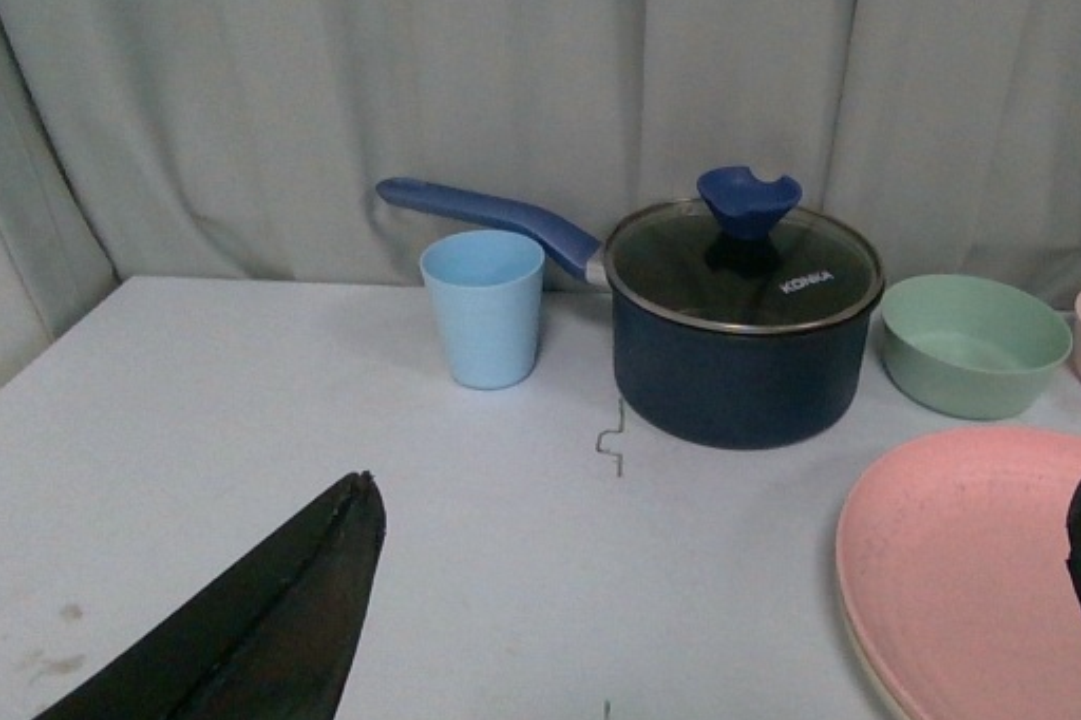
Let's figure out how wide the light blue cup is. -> 6.4cm
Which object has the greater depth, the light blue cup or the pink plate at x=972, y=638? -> the light blue cup
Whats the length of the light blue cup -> 10.2cm
